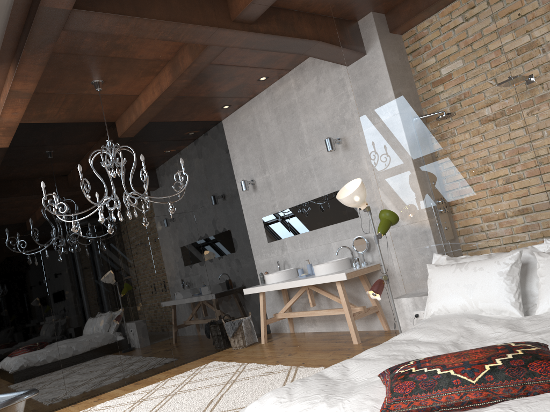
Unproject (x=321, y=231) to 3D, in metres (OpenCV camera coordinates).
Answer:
(0.59, 0.32, 6.02)

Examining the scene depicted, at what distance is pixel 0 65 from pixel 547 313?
14.6 feet

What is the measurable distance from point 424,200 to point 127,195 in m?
3.08

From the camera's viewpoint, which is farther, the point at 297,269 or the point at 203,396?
the point at 297,269

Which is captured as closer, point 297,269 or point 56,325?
point 56,325

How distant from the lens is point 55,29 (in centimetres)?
347

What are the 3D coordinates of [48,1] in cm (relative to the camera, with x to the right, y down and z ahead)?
(-149, -135, 314)

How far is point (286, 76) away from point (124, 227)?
2.88 m

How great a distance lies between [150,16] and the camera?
363 centimetres

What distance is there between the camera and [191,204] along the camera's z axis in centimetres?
685

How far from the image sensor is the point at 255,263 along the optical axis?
285 inches

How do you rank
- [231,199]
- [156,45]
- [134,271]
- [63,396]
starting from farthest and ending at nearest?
[231,199], [134,271], [63,396], [156,45]

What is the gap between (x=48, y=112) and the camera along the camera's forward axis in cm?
562

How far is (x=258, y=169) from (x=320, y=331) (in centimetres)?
242

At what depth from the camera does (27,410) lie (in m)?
5.12

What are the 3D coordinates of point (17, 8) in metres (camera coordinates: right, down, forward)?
(-1.79, -1.38, 3.31)

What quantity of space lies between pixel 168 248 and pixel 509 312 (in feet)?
15.0

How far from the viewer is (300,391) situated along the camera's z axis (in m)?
2.42

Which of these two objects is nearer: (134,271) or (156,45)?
(156,45)

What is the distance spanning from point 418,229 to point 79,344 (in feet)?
13.3

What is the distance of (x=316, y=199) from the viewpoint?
6020 millimetres

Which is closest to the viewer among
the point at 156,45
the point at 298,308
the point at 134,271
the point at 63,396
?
the point at 156,45

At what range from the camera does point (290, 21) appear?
14.9 ft
